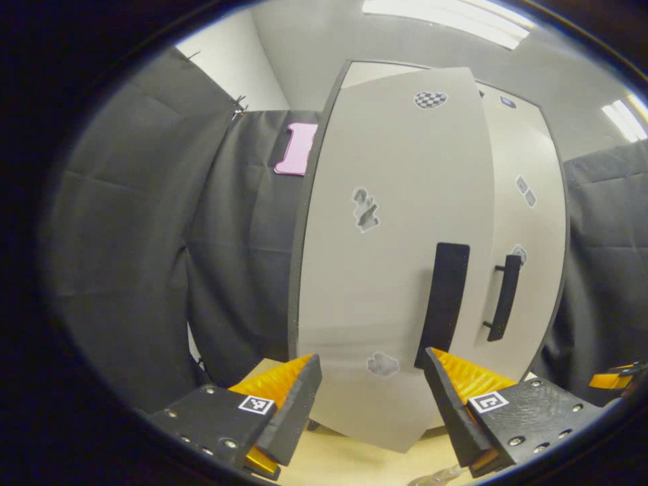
Prompt: From this vantage point, how far off is point (281, 381)? A rough figure will do.
Response: 4 in

Prompt: So how far away from us is point (225, 329) in this picture? A rough figure will do.
Response: 32 in

Prompt: Depth reading at point (197, 264)? A rough figure will do.
Response: 33 in

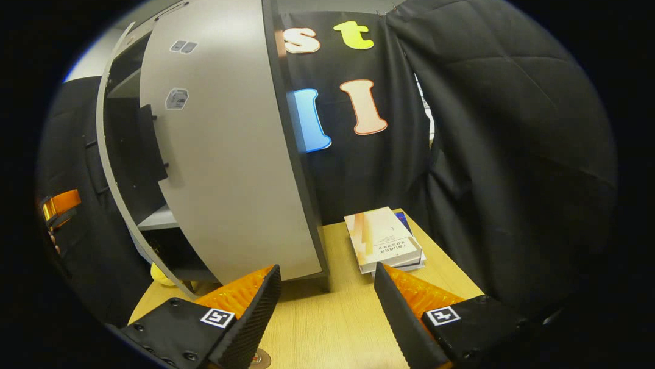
Prompt: From this vantage point, how far off is point (347, 132)? A rough figure will do.
Response: 32 in

Prompt: So how far away from us is point (248, 182) in this picture? A rough figure will do.
Response: 12 in

Prompt: Depth reading at point (344, 144)? A rough figure will do.
Response: 32 in

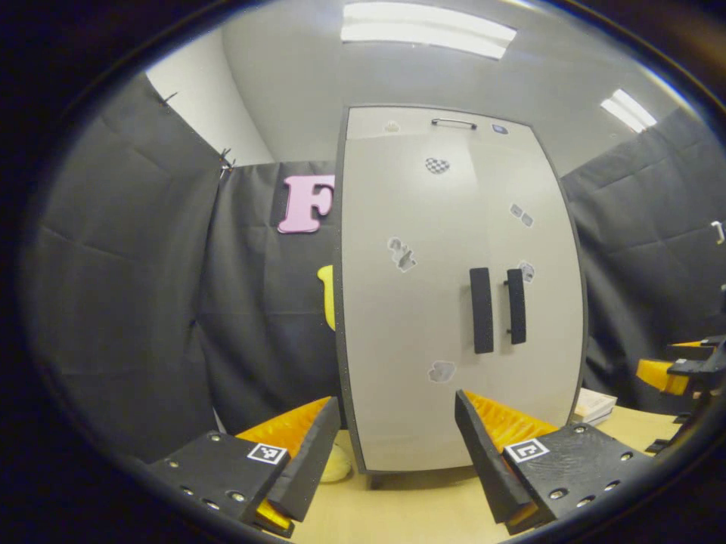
Prompt: From this vantage point, how far off is point (254, 177)? A rough figure will do.
Response: 41 in

Prompt: So how far away from us is point (324, 134) in this picture? A rough figure will do.
Response: 84 in

Prompt: Depth reading at point (311, 165)? A rough figure will do.
Response: 44 in

